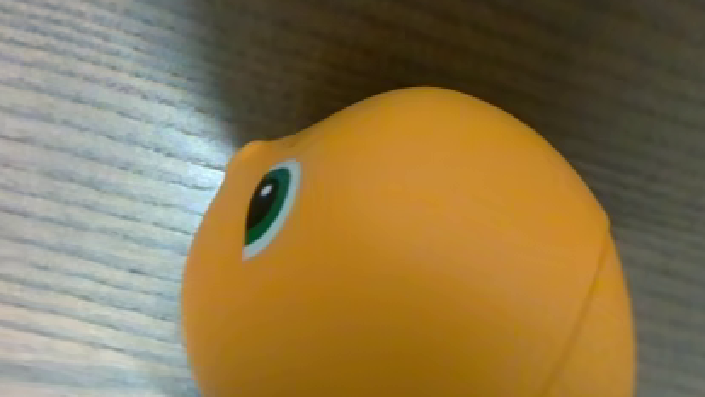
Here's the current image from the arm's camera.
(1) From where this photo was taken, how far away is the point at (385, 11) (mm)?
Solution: Roughly 89 millimetres from the viewpoint.
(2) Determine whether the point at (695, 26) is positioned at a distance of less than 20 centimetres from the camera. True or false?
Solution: true
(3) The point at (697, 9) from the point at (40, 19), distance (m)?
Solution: Around 0.109 metres.
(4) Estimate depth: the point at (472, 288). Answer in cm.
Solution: Approximately 6.3 centimetres.
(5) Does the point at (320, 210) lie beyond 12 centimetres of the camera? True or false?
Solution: false
